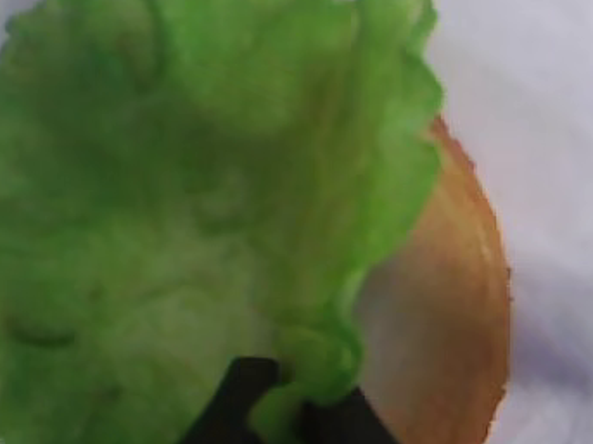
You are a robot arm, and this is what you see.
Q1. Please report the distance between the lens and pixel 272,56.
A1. around 137 millimeters

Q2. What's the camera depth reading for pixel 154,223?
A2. around 147 millimeters

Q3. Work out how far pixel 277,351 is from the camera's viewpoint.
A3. around 133 millimeters

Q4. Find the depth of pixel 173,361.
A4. around 148 millimeters

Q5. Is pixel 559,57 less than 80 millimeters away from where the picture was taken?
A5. no

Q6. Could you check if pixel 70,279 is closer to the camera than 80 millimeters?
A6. no

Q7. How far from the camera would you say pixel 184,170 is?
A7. around 143 millimeters

